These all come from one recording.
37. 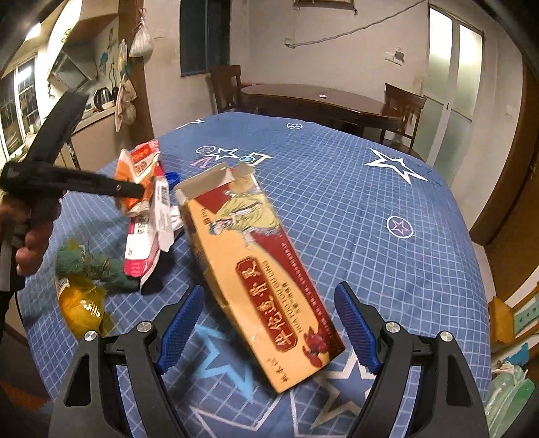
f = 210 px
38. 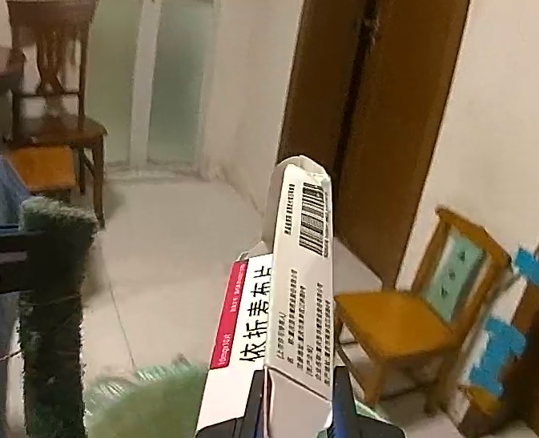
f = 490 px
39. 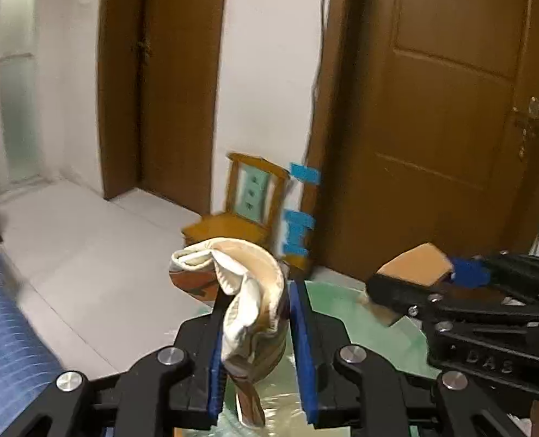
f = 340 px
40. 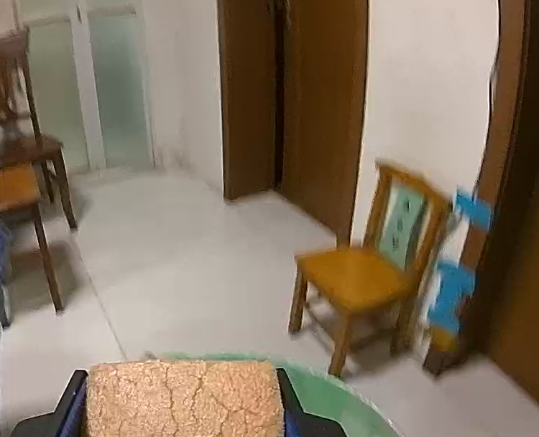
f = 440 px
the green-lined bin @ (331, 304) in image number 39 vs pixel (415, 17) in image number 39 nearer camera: the green-lined bin @ (331, 304) in image number 39
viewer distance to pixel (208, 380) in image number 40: 0.101m
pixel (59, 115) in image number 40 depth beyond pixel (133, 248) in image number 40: 0.489m
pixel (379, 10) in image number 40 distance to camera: 1.291m
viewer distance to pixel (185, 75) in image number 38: 2.922m
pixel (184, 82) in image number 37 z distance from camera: 1.522m
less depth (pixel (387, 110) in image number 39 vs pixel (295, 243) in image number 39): pixel (387, 110) in image number 39
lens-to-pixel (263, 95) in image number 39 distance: 1.452m
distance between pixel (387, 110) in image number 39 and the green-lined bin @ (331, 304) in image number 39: 1.092m
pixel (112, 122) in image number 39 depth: 1.923m
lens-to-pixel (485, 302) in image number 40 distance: 1.330m
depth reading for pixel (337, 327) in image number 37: 0.145m
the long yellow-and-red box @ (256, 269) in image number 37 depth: 0.129m
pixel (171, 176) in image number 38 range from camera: 3.041m
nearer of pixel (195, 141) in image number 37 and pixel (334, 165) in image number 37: pixel (334, 165) in image number 37
